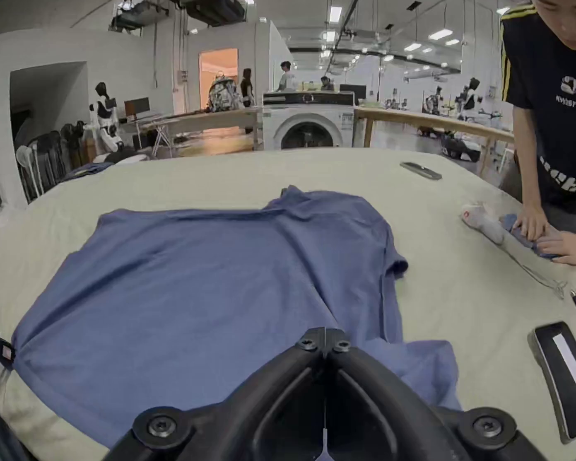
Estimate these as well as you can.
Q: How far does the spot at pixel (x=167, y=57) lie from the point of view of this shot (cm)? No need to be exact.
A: 444
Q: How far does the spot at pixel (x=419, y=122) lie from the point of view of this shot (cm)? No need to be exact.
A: 130
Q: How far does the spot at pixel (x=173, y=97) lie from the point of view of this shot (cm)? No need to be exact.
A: 499
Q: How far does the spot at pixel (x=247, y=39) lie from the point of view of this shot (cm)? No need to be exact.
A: 479
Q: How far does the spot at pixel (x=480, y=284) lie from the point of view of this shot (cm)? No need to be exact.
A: 26
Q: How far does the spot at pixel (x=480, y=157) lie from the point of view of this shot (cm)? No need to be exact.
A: 306
